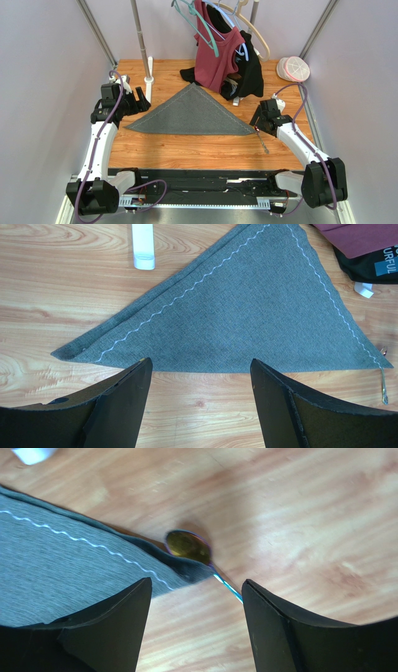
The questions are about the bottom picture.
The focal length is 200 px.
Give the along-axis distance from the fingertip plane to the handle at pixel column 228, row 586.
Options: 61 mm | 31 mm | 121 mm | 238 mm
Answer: 31 mm
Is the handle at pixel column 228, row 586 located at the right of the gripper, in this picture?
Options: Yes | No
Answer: Yes
